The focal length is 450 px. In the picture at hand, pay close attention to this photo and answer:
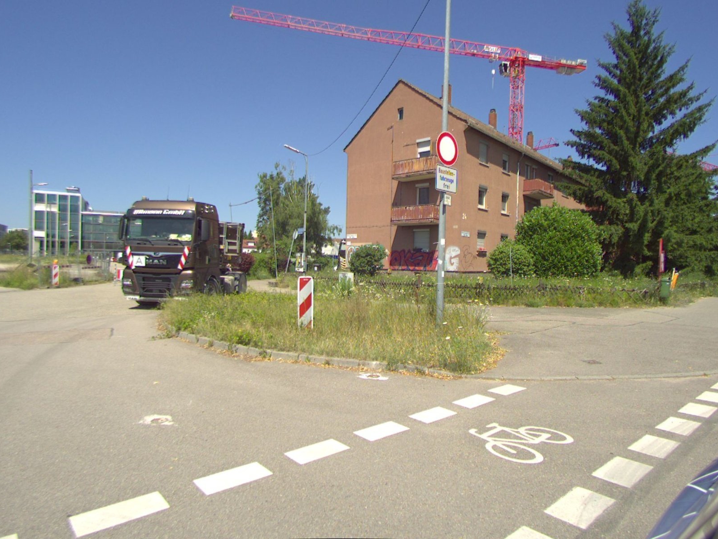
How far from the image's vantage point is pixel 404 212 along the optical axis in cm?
2725

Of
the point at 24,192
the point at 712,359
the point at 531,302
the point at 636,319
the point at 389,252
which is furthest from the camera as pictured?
the point at 24,192

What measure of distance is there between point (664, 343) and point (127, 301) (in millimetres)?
14005

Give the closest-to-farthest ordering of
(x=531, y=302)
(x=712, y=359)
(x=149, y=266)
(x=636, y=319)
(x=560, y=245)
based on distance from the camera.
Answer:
(x=712, y=359) → (x=636, y=319) → (x=149, y=266) → (x=531, y=302) → (x=560, y=245)

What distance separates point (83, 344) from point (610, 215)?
29.5m

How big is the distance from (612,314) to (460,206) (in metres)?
14.5

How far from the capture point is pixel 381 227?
29836 mm

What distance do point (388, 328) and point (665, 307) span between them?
506 inches

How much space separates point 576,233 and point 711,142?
10834 mm

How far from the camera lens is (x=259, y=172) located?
52698mm

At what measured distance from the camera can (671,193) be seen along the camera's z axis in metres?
27.5

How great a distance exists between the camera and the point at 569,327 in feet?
31.8

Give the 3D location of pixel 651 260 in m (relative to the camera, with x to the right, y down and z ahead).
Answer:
(16.52, -0.52, 25.80)

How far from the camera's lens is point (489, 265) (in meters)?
23.8

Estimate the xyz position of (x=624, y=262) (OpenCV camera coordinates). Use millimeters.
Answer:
(16699, -464, 28680)

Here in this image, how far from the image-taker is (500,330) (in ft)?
30.1

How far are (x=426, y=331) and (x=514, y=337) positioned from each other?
2.58 meters

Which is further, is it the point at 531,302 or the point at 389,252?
the point at 389,252

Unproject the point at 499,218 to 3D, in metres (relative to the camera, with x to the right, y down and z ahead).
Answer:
(9.41, -3.32, 30.30)

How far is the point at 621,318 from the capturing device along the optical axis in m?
11.6

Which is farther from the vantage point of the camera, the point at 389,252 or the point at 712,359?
the point at 389,252

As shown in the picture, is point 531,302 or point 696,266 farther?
point 696,266

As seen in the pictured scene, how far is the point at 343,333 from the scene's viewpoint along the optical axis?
7.27 metres
